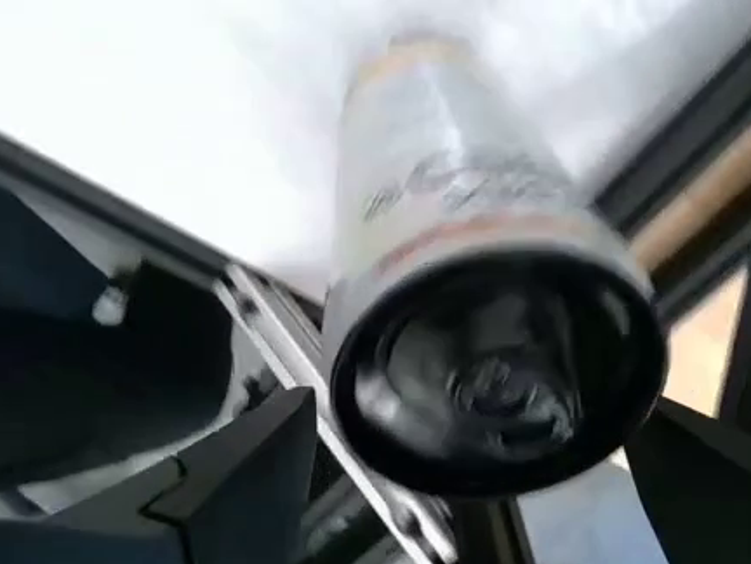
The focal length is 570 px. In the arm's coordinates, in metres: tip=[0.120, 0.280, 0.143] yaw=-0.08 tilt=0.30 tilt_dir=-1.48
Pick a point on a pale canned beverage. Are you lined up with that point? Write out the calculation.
Pale canned beverage: pixel (492, 336)
Going straight down, the gripper lands at: (474, 413)
Offset right in the image ≈ 0.001 m
Offset up in the image ≈ 0.022 m
Image right, in the arm's axes = (cos(yaw), sin(yaw)) = (cos(-0.08), sin(-0.08)) = (0.997, -0.080)
Image up, in the arm's axes = (-sin(yaw), cos(yaw)) = (0.080, 0.997)
Move = offset right * image right + offset up * image up = 0.001 * (0.997, -0.080) + 0.022 * (0.080, 0.997) = (0.003, 0.022) m
Target = tip + move = (0.120, 0.280) + (0.003, 0.022) = (0.123, 0.302) m
Length of the move = sqrt(0.003^2 + 0.022^2) = 0.022 m
Lined up (within 0.02 m)? 0.022 >= 0.02, so no
